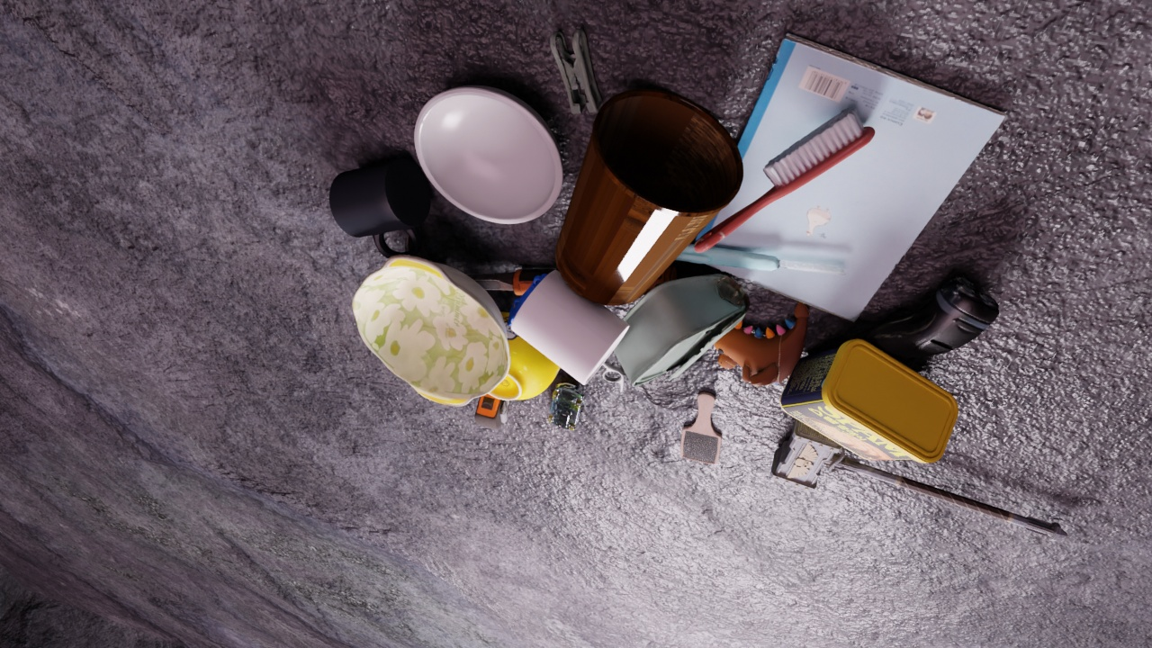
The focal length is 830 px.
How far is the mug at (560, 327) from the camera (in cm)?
82.5
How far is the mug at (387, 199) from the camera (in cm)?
87.3
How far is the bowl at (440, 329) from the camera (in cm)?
92.6
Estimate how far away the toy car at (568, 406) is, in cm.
105.5
